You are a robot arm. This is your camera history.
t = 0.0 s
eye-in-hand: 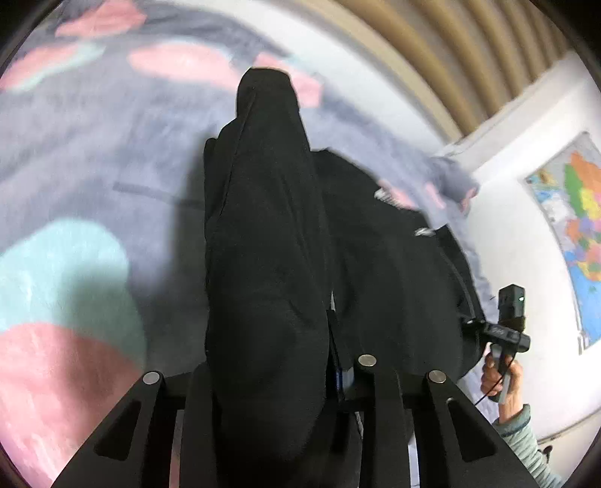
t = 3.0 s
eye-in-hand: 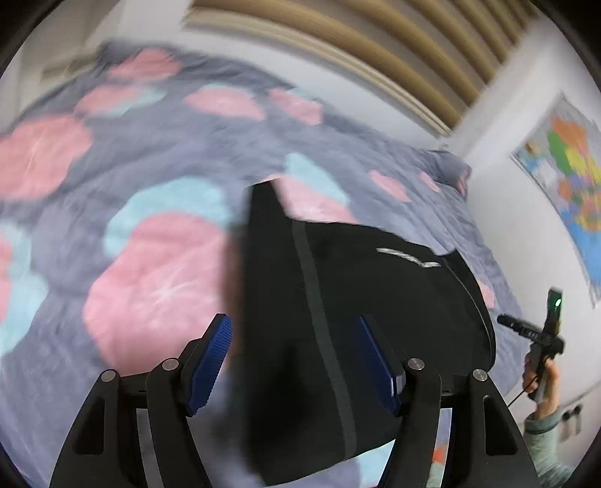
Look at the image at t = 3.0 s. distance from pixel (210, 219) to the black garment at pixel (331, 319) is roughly 20.3 centimetres
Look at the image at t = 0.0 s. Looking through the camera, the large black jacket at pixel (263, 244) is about 9.5 centimetres away.
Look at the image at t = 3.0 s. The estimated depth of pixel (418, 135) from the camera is 100.5 centimetres.
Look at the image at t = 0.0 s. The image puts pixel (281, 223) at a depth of 10.5 centimetres.
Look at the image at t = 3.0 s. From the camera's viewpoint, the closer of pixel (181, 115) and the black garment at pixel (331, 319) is the black garment at pixel (331, 319).
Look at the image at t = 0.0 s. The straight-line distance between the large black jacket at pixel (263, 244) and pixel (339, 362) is 5.5 centimetres.
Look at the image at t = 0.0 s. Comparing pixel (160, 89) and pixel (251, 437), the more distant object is pixel (160, 89).
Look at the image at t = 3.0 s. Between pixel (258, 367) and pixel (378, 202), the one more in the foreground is pixel (258, 367).
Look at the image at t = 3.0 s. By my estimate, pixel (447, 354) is 25.0 centimetres from the camera.
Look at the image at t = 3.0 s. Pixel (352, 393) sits 17.3 centimetres from the camera.
